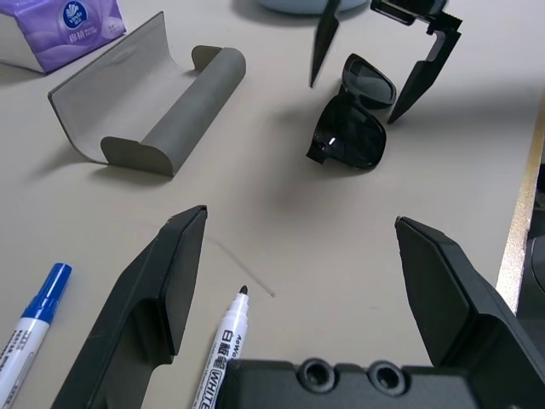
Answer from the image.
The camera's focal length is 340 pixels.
(1) Is the spot at pixel (83, 244) farther from the camera than the spot at pixel (234, 146), or is it the other way around?
A) the spot at pixel (234, 146)
B) the spot at pixel (83, 244)
Solution: A
(2) Is the spot at pixel (157, 98) farther from the camera than the spot at pixel (335, 208), or is it the other way around?
A) the spot at pixel (335, 208)
B) the spot at pixel (157, 98)
Solution: B
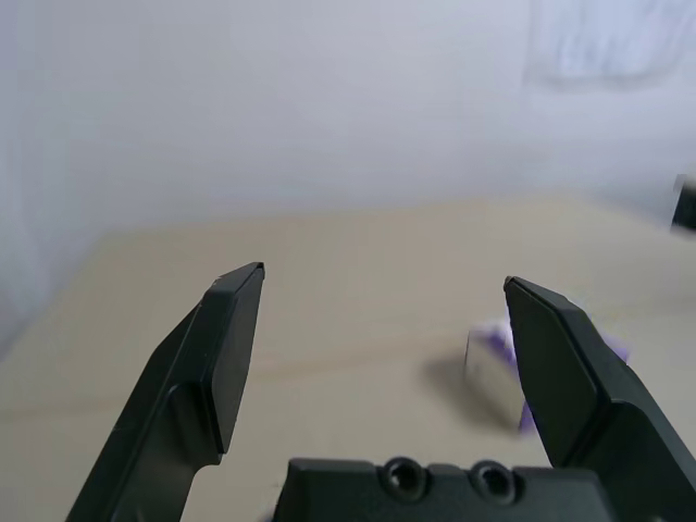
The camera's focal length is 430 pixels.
(3) Is the spot at pixel (207, 250) farther from the camera than the spot at pixel (632, 148), or is it the other way around?
A) the spot at pixel (207, 250)
B) the spot at pixel (632, 148)
Solution: B
(4) Is the spot at pixel (243, 473) farther from the camera than the spot at pixel (406, 131), or is it the other way around?
A) the spot at pixel (406, 131)
B) the spot at pixel (243, 473)
Solution: A
